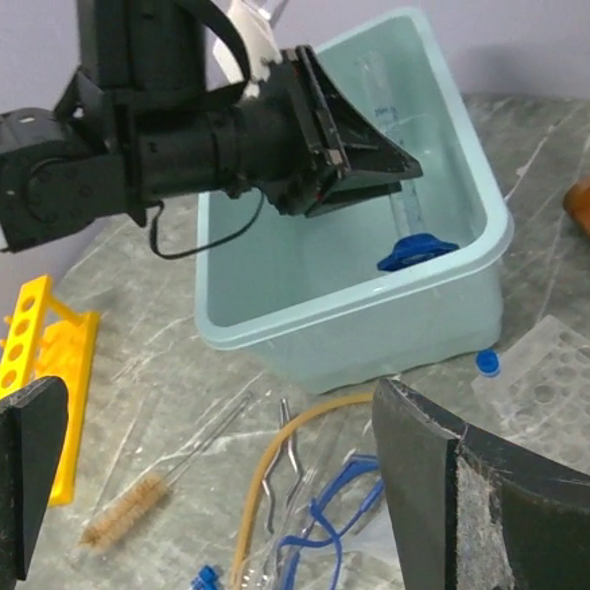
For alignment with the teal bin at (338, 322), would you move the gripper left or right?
right
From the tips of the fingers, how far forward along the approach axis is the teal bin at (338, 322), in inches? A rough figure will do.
7 inches
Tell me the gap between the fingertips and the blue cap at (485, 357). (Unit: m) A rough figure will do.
0.36 metres
